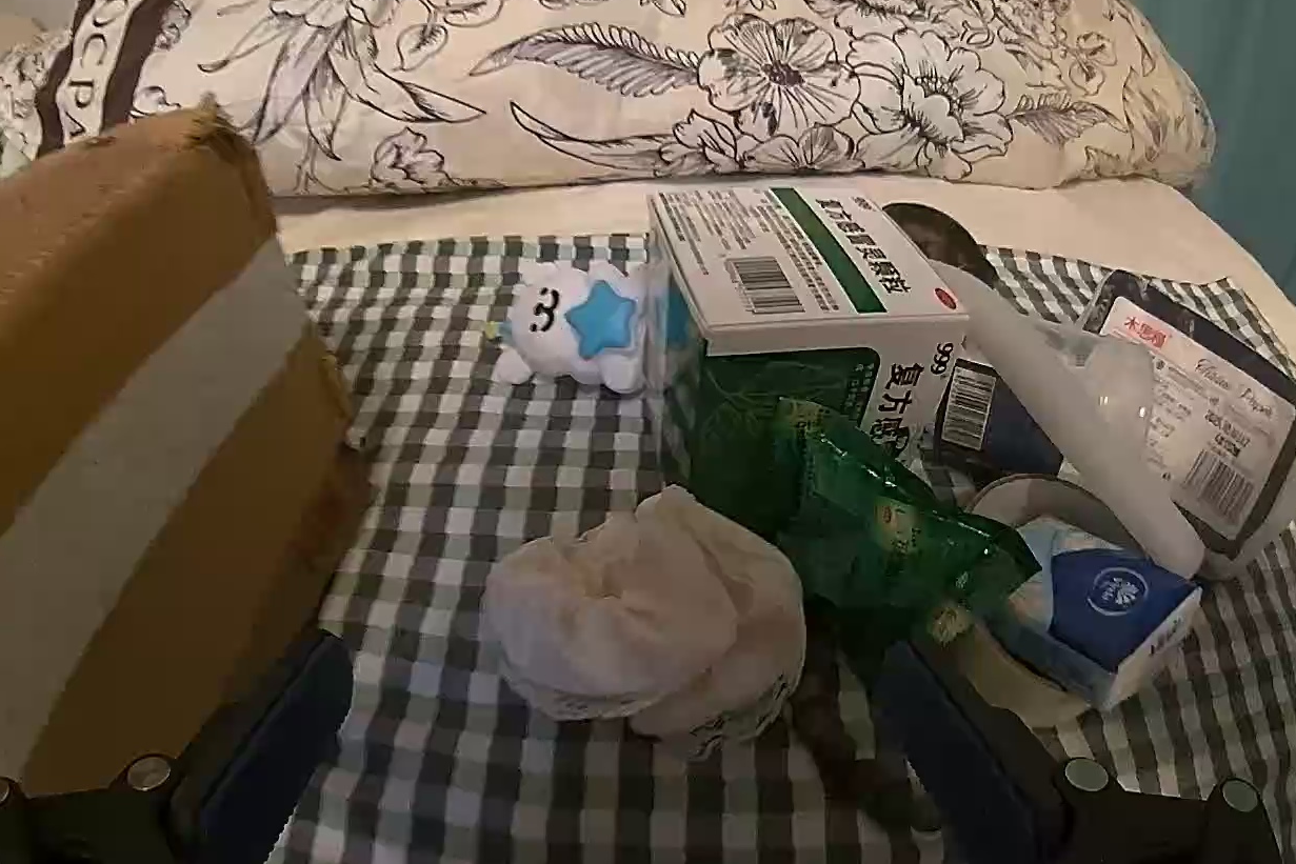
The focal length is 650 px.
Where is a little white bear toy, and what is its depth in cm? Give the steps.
Position in the image: (576, 322)
Endpoints: (569, 375), (577, 267)
Size in the image = sqrt((577 - 569)**2 + (375 - 267)**2) = 108 px
Actual size ~ 4.4 cm
Distance from the camera = focal length * actual size / size in the image = 650 * 4.4 / 108 = 26.5 cm
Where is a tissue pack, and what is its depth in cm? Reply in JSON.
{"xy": [1097, 622], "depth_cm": 13.6}
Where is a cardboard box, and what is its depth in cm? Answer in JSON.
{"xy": [79, 479], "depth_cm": 9.5}
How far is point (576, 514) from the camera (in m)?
0.226
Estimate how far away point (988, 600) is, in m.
0.158
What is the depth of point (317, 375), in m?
0.181
